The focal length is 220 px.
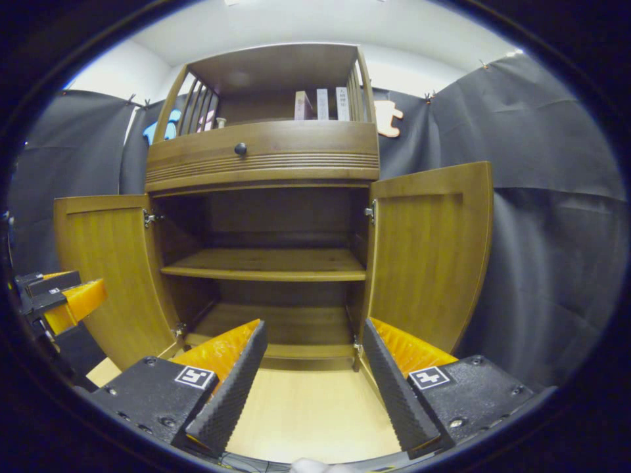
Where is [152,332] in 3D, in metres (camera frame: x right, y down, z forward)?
(-0.430, 0.283, 0.368)

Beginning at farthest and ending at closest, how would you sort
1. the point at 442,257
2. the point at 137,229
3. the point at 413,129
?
the point at 413,129
the point at 137,229
the point at 442,257

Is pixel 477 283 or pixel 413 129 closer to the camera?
pixel 477 283

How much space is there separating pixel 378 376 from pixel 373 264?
32.7 cm

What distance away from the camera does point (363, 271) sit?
463mm

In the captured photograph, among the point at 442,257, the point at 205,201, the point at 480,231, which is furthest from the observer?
the point at 205,201

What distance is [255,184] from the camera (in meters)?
0.41

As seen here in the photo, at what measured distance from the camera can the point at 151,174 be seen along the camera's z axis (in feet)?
1.26

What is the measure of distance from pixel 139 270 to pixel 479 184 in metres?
0.63

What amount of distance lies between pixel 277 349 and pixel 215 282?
448 millimetres

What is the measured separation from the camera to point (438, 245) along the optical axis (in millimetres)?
214

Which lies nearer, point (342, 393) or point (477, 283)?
point (477, 283)

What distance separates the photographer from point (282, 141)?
38.9 cm

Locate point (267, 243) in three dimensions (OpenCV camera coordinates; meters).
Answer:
(-0.178, 0.029, 0.767)

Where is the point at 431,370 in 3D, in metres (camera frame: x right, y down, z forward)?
(0.052, 0.067, 0.063)

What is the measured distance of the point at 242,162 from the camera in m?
0.39

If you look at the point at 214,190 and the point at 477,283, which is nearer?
the point at 477,283

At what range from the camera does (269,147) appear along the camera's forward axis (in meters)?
0.39

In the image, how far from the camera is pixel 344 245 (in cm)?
74.2

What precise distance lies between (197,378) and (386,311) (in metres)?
0.35

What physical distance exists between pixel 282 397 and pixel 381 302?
415mm

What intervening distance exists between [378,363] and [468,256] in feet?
0.48

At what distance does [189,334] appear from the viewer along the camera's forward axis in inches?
20.30
